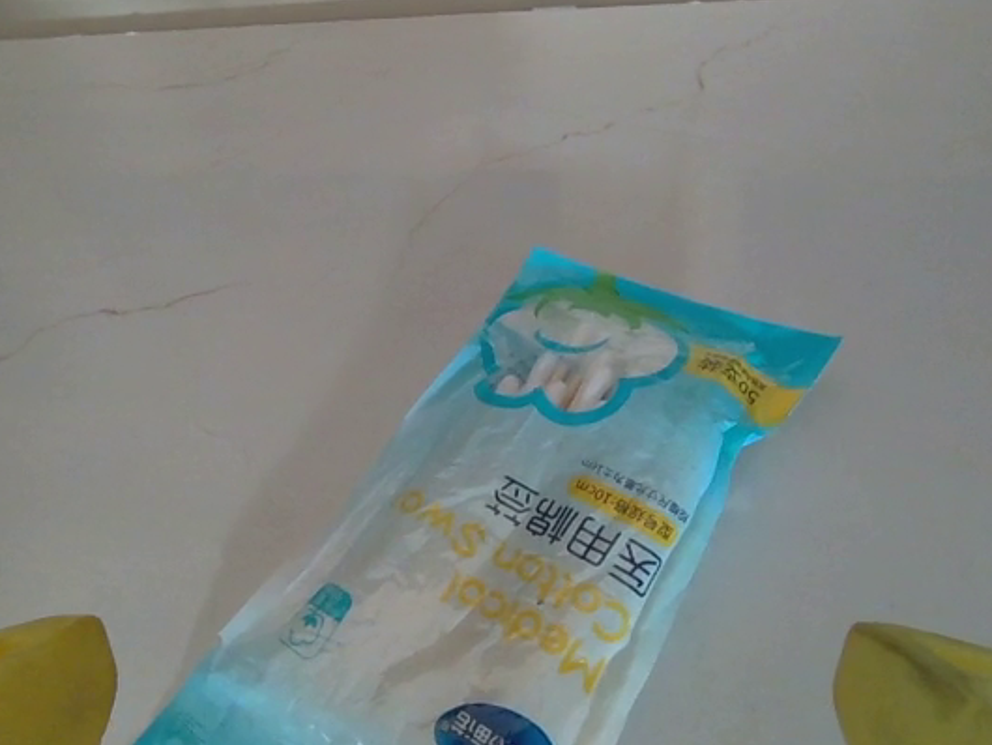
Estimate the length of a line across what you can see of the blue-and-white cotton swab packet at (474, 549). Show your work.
Actual size ≈ 8.4 cm
Opposite edges: (375, 471), (643, 684)
Size in pixels = √((643 − 375)² + (684 − 471)²) = 342 px
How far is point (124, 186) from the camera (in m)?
0.321
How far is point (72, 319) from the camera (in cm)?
26.7
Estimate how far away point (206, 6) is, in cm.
45.4
